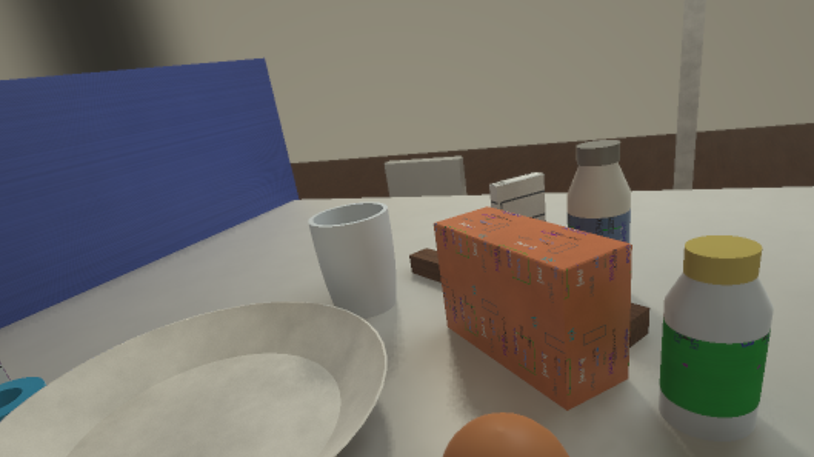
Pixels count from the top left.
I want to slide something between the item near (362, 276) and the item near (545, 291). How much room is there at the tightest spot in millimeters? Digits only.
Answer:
62
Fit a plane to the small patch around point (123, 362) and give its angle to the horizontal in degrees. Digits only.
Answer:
42
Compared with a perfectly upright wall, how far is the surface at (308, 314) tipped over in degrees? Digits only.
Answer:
46
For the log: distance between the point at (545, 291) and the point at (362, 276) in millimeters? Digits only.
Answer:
183
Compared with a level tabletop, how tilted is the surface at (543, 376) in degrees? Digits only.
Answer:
90
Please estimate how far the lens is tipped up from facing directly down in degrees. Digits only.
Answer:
73
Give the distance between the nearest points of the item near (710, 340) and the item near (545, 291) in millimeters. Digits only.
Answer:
22
